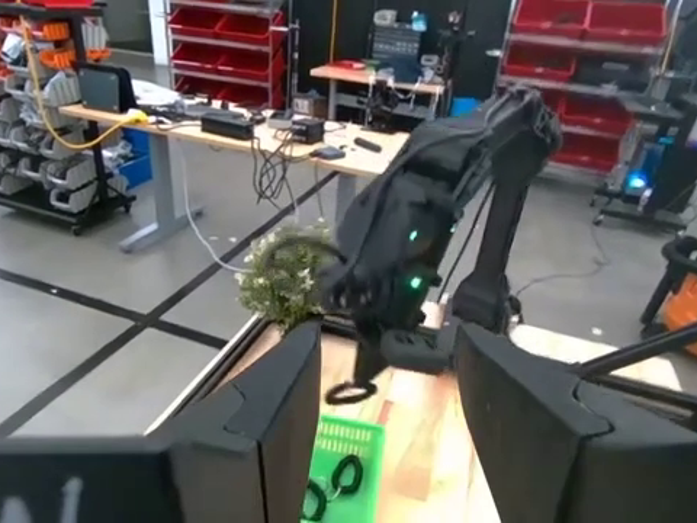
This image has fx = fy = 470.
[request] Is point x=552, y=240 nearer to the camera than point x=317, y=369, or the other way round?
[reply] point x=317, y=369
[request] Is point x=25, y=71 nearer to the camera than point x=21, y=339, or the other way round?
[reply] point x=21, y=339
[request] Is point x=594, y=47 nearer to the camera than point x=678, y=343, or the other way round?
[reply] point x=678, y=343
[request] need distance point x=317, y=369 to point x=25, y=71
[reply] ~3.11 meters
[request] Check: point x=307, y=238 nearer than 1 meter to camera?
[reply] yep
[request] How far is point x=307, y=238 to point x=21, y=339?
[reply] ~1.92 meters
[request] Find the distance between point x=594, y=47 and point x=552, y=240.
[reply] ~1.97 meters
